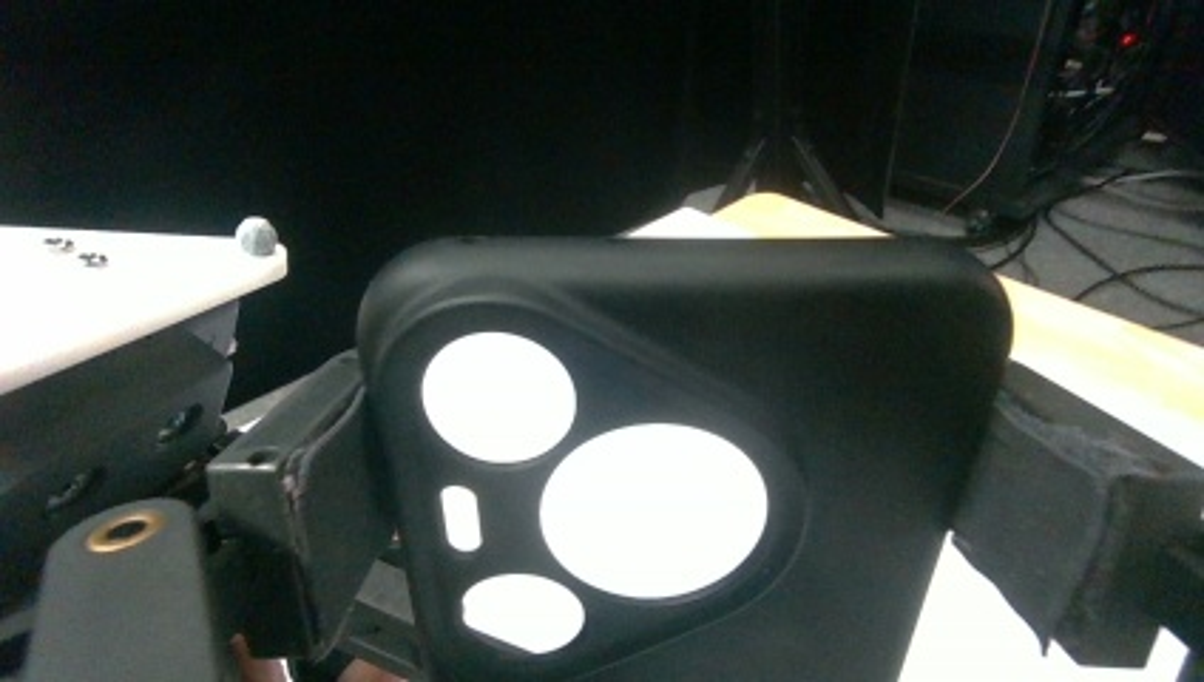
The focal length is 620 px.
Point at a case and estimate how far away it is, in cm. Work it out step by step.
Pixel: (682, 427)
Edges: (390, 460), (969, 460)
Span in the image = 969 - 390 = 579 px
Physical span ≈ 7.2 cm
Distance = focal length * physical span / span in the image = 620 * 7.2 / 579 = 7.7 cm
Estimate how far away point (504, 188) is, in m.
1.243
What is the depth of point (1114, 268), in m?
1.353
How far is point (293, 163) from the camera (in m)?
0.963
